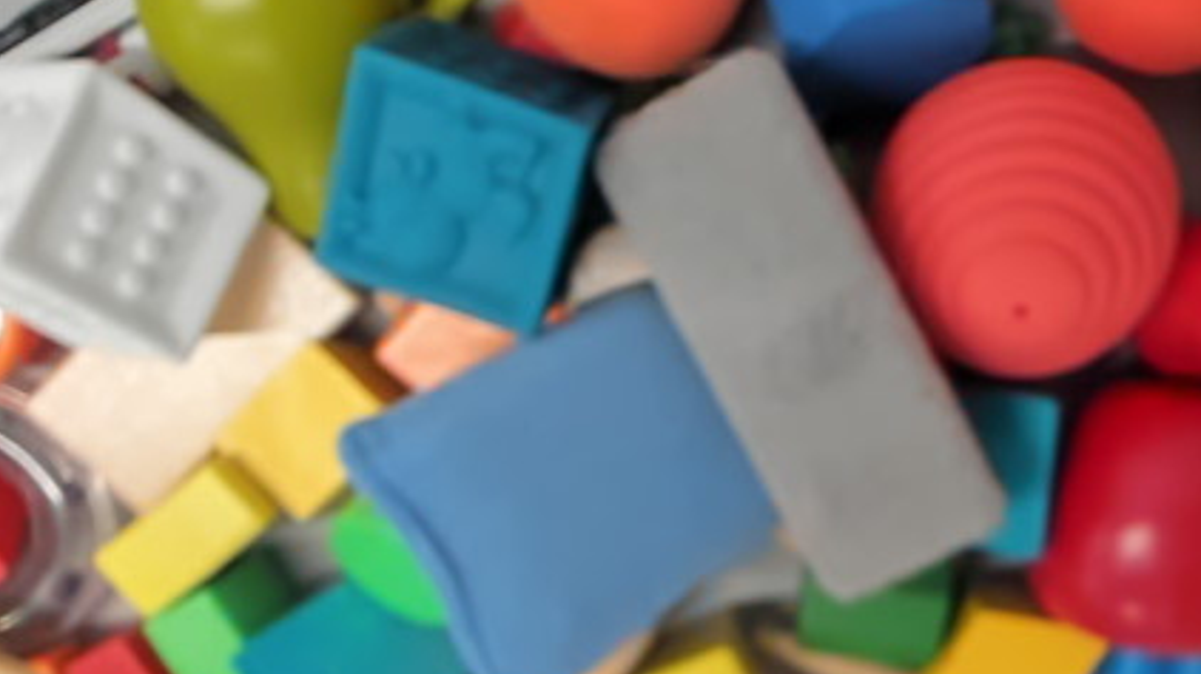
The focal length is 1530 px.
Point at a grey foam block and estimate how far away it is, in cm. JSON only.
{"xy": [724, 186], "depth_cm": 34.6}
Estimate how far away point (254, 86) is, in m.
0.360
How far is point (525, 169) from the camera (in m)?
0.344
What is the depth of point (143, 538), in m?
0.397
